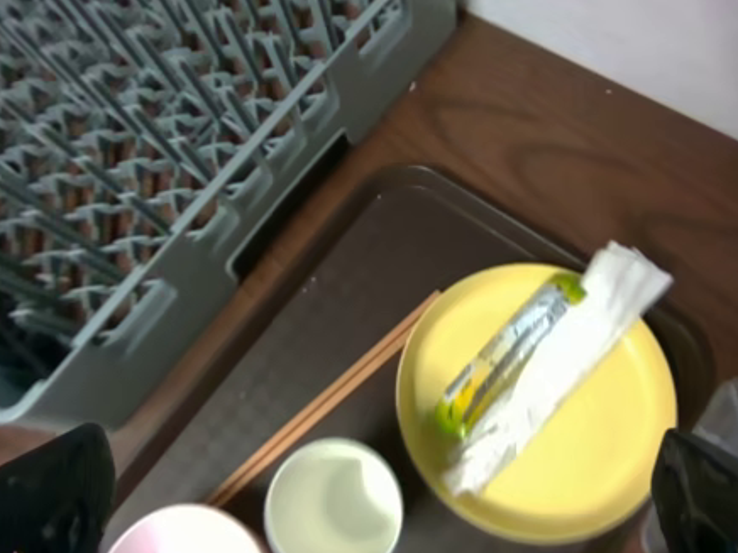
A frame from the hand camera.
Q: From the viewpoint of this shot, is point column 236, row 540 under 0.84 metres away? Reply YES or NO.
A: YES
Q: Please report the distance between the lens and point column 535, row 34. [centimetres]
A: About 47.6 centimetres.
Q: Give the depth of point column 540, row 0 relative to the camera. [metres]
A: 0.436 metres.
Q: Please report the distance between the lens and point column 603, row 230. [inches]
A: It's 16.7 inches away.
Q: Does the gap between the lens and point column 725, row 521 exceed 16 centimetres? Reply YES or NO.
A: NO
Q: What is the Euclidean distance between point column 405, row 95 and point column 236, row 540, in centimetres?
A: Just about 37.9 centimetres.
